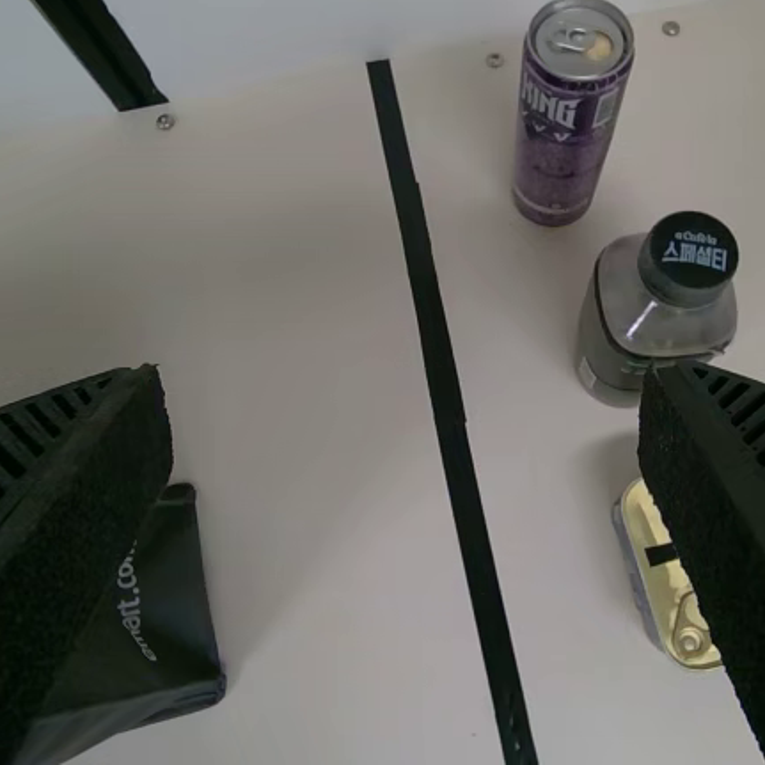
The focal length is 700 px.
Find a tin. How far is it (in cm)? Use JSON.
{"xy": [581, 38], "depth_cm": 35.3}
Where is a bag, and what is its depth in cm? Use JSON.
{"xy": [142, 666], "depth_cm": 35.4}
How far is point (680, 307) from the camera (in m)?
0.307
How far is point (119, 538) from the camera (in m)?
0.098
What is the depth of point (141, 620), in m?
0.379
